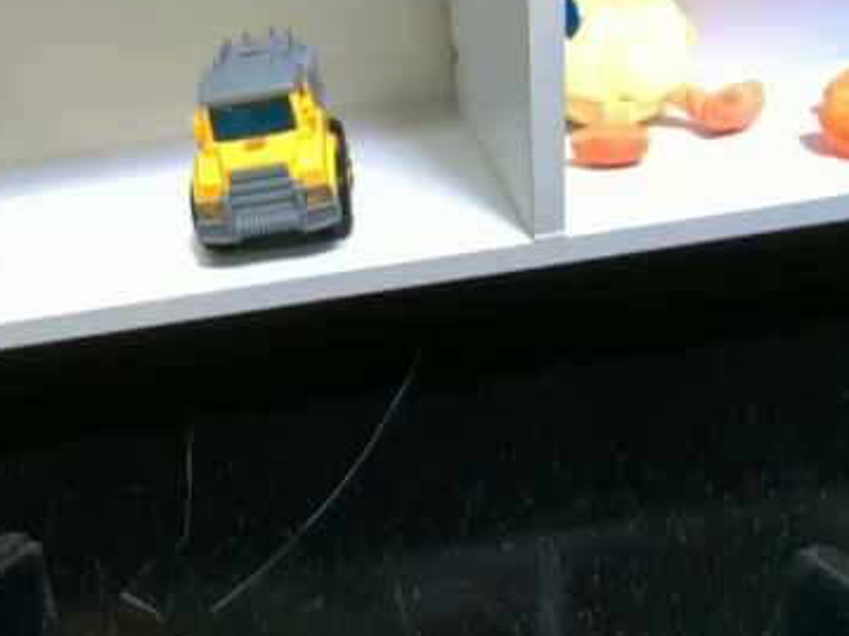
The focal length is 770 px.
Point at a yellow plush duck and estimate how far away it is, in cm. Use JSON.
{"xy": [627, 24], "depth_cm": 33.9}
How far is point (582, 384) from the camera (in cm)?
37.4
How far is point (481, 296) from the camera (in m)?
0.455
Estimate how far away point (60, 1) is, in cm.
42.0
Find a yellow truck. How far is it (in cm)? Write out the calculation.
Location: (270, 190)
Opposite edges: (255, 38), (276, 238)
Size in the image = sqrt((276 - 255)^2 + (238 - 38)^2) = 201 px
Actual size ≈ 7.9 cm
Depth = focal length * actual size / size in the image = 770 * 7.9 / 201 = 30.3 cm
